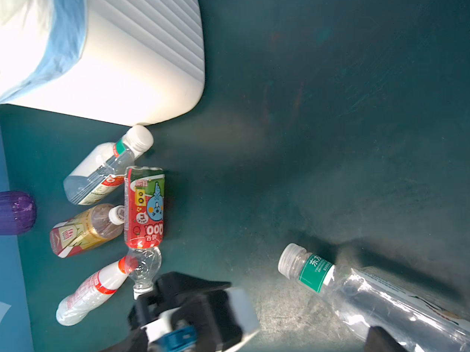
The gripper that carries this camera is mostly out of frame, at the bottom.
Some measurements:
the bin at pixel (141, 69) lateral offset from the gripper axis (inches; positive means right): -4.9
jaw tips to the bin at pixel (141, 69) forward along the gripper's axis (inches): 10.4
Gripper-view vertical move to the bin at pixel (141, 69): up
